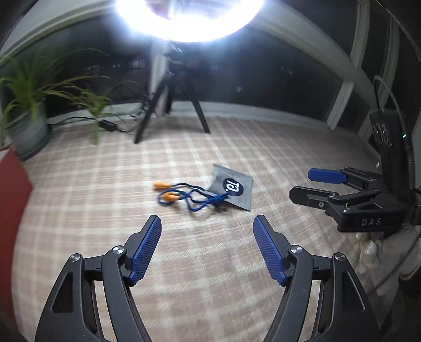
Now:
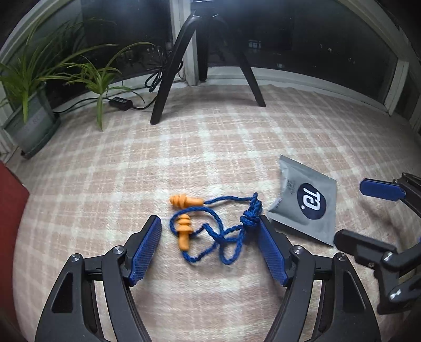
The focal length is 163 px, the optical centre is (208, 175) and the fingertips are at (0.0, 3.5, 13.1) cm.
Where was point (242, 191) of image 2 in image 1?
[191, 181]
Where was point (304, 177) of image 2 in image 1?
[228, 174]
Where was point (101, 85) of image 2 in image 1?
[98, 109]
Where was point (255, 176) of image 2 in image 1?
[199, 173]
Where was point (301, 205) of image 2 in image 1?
[226, 188]
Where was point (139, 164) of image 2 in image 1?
[129, 167]
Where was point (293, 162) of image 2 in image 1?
[221, 167]
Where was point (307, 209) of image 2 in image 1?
[230, 191]
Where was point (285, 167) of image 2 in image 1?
[215, 169]
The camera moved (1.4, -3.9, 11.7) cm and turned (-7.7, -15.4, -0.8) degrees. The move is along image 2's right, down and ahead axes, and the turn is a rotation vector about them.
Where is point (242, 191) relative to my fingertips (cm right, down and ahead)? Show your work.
Same point in image 1: (191, 181)
Lens distortion: small
With the camera's turn undone = (191, 181) rotated by (7.7, 15.4, 0.8) degrees = (235, 159)
Shift in y = 159 - 191 = -32 px
Pixels from centre = 159 - 175 = -16 px
Depth = (focal length × move down - pixels from centre × move ahead) / shift = (163 × (-3.9) - (-16) × 11.7) / (-32) = (-635.7 - (-187.2)) / (-32) = -448.5 / (-32) = 14.0 cm
Right of the camera = (x - centre x) × depth / focal length = (242 - 208) × 14.0 / 163 = 2.9 cm
Down from the camera = (y - centre y) × depth / focal length = (191 - 175) × 14.0 / 163 = 1.4 cm
Offset = (right, down, depth) - fingertips = (2.9, 1.4, 14.0) - (0.0, 3.5, 13.1) = (2.9, -2.1, 0.9) cm
Would closing now pinch that exact spot? maybe
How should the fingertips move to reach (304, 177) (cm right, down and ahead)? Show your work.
Same point in image 1: (228, 174)
Lens distortion: too large to triangulate
Estimated depth ≈ 13.8 cm
Right of the camera ≈ 9.3 cm
Down from the camera ≈ 0.2 cm
Offset = (right, down, depth) - fingertips = (9.3, 0.2, 13.8) - (0.0, 3.5, 13.1) = (9.3, -3.3, 0.7) cm
Would closing now pinch that exact spot? no
